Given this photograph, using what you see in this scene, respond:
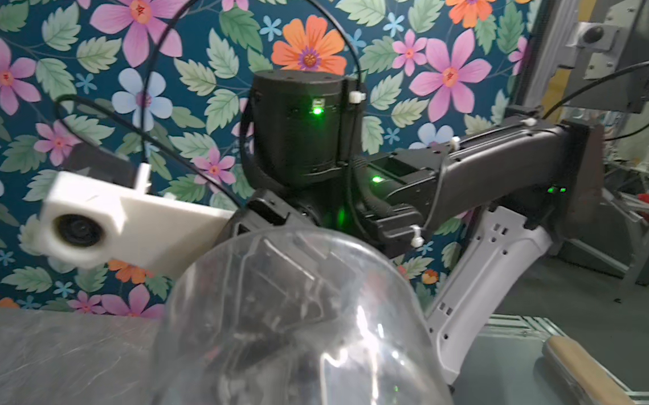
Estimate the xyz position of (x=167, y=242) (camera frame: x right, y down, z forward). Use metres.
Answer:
(-0.079, 0.019, 0.184)

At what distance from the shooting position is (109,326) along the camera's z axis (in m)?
0.59

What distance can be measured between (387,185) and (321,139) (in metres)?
0.07

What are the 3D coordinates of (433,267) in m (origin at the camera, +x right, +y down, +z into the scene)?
(0.223, 0.130, 0.810)

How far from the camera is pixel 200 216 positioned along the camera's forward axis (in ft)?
0.61

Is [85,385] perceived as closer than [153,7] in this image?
Yes

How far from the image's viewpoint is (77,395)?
469 mm

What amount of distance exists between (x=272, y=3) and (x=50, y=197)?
0.52 m

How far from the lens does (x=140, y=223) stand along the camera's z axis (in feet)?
0.57

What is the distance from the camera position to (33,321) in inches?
22.21

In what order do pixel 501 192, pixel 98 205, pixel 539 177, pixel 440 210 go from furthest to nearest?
pixel 539 177 > pixel 501 192 > pixel 440 210 > pixel 98 205

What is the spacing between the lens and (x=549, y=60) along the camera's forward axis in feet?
2.27

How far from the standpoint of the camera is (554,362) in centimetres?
75.5

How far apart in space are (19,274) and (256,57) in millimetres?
538

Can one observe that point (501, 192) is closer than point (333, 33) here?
Yes

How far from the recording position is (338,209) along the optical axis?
10.56 inches

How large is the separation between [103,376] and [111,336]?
0.08m

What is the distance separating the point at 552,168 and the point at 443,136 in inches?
13.07

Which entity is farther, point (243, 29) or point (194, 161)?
point (194, 161)

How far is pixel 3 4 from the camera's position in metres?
0.52

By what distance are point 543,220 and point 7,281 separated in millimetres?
823

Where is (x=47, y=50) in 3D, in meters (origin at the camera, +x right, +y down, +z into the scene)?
(-0.407, -0.207, 0.545)

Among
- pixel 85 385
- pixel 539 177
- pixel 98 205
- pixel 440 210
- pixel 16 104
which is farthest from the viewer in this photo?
pixel 16 104
